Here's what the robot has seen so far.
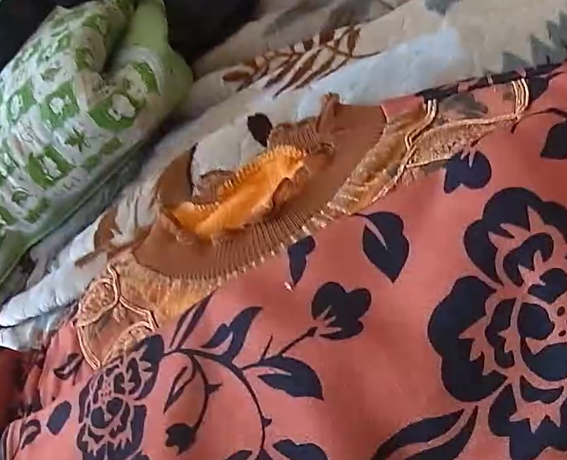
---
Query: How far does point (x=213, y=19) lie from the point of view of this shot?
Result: 40.3 cm, roughly.
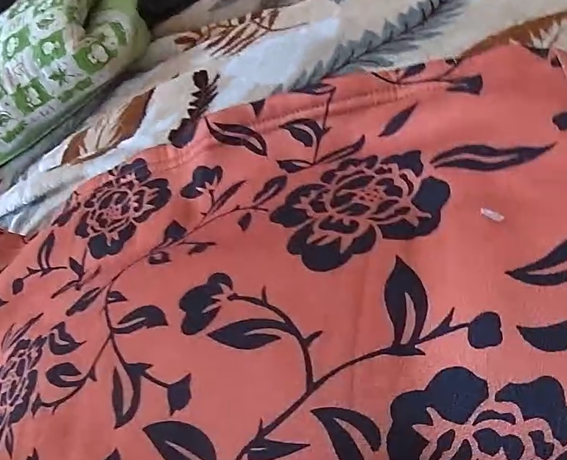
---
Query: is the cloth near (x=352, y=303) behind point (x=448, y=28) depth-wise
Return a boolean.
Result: False
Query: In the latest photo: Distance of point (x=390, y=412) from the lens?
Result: Somewhere near 11.6 cm.
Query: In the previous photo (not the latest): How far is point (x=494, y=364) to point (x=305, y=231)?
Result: Estimated: 10.7 cm.
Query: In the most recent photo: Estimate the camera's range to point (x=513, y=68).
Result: Looks like 19.3 cm.
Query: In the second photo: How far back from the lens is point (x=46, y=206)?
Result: 41.6 cm, roughly.
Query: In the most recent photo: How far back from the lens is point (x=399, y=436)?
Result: Around 11.0 cm.
